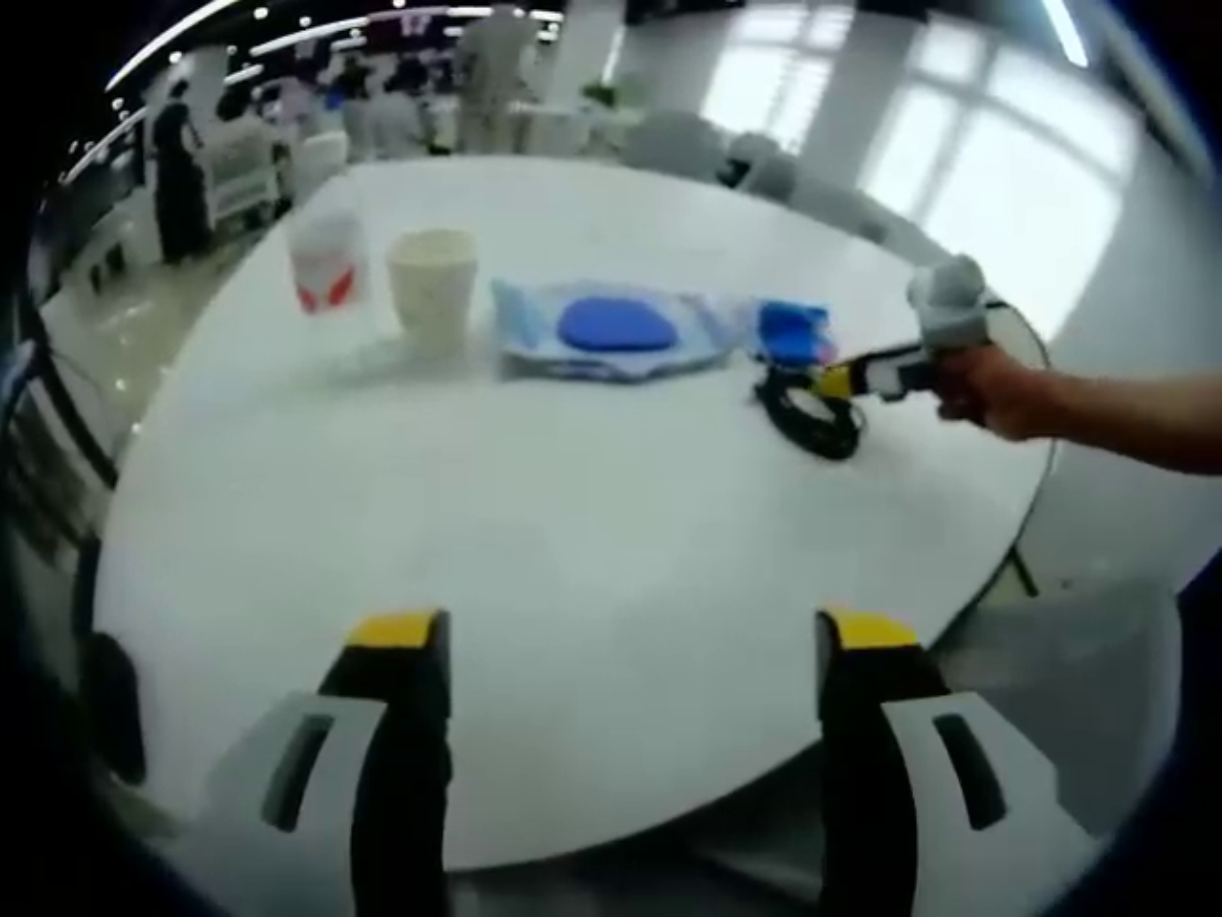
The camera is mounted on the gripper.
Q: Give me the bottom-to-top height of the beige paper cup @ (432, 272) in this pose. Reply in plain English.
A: Its top is 8.1 cm up.
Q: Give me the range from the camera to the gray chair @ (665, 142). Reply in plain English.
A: It's about 179.2 cm away.
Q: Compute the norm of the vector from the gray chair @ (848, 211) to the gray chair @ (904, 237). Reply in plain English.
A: ~107.3 cm
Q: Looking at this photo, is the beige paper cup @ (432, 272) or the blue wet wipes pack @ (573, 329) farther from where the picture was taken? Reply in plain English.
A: That would be the blue wet wipes pack.
